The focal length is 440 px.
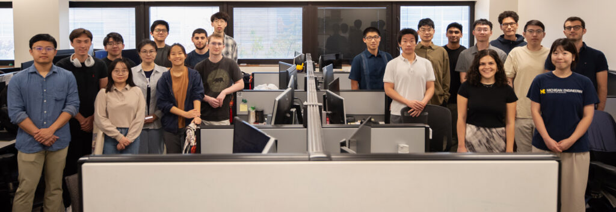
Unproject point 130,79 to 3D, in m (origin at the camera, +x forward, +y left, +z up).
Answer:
(2.90, 1.16, 0.17)

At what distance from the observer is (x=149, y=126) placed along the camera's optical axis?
10.1 ft

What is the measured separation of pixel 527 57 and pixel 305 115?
197cm

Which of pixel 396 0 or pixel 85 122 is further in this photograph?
pixel 396 0

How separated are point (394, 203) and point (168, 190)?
2.10 feet

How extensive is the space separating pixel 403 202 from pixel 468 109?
1.73 m

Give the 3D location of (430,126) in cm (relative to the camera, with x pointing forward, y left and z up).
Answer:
(313, -86, -14)

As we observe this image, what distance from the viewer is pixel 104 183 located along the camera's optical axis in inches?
49.6

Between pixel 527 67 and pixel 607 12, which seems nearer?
pixel 527 67

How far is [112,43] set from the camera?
3348 mm

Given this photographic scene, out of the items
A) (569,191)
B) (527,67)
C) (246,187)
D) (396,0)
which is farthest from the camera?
(396,0)

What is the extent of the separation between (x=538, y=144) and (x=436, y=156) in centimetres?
170

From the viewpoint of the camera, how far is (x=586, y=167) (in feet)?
8.38

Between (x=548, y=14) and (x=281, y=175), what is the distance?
212 inches

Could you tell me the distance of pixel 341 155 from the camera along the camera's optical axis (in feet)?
4.17

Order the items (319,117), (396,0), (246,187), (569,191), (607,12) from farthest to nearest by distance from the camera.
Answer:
(396,0) > (607,12) > (569,191) > (319,117) > (246,187)

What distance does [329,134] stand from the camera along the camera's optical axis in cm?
218

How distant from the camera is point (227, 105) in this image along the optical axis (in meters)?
3.30

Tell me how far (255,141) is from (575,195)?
2.06 metres

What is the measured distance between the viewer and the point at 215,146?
221 centimetres

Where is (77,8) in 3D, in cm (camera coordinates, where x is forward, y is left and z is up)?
(763, 396, 168)

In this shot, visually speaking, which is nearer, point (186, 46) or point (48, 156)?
point (48, 156)

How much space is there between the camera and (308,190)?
125cm
